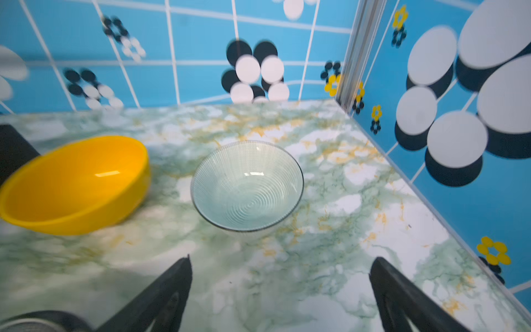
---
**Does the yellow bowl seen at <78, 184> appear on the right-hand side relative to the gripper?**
no

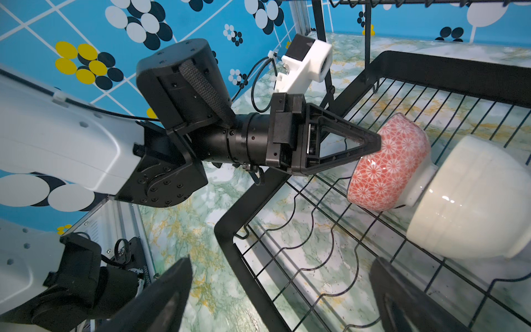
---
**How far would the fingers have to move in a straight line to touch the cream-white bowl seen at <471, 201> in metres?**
0.160

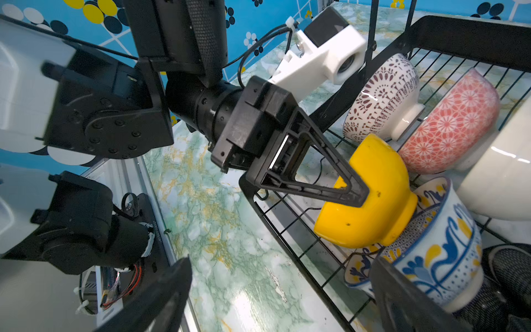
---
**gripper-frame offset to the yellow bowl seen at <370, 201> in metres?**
right 0.070 / up 0.001 / forward 0.051

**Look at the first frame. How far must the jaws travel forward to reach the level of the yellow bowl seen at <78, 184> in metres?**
0.114

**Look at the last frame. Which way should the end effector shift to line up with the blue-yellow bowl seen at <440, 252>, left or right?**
right

